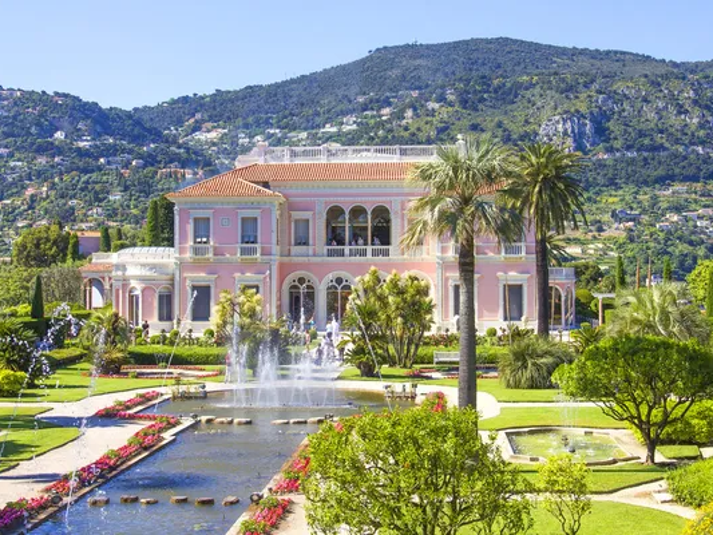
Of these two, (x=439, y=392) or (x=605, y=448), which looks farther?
(x=439, y=392)

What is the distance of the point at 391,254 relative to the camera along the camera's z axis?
52.8m

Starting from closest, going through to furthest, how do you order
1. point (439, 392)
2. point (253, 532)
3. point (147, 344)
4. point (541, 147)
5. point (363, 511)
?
1. point (363, 511)
2. point (253, 532)
3. point (439, 392)
4. point (541, 147)
5. point (147, 344)

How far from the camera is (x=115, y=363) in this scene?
38.0 m

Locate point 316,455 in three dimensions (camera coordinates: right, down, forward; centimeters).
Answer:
(-46, 215, 1193)

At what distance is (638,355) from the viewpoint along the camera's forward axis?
19.6 meters

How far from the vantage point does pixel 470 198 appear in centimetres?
2058

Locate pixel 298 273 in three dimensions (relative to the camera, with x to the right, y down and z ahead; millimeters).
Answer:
(-2952, 309, 53420)

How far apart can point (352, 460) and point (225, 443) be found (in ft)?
39.4

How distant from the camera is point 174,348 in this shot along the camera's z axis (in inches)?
1613

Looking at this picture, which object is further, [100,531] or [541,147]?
[541,147]

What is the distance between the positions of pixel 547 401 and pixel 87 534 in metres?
16.9

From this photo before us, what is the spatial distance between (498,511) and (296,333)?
33.3 meters

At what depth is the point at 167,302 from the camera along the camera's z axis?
5267cm

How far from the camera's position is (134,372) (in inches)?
1472

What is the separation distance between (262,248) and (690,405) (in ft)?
109

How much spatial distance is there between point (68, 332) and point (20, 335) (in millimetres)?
15002

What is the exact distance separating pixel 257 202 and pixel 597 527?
3822 cm

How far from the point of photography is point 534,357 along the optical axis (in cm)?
3341

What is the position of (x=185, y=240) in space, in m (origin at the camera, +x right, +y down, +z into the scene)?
(-8.62, -1.38, 52.45)

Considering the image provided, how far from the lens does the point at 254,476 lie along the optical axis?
19524mm

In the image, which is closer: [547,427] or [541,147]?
[547,427]

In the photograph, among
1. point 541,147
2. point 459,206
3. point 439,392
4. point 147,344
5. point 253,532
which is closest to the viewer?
point 253,532
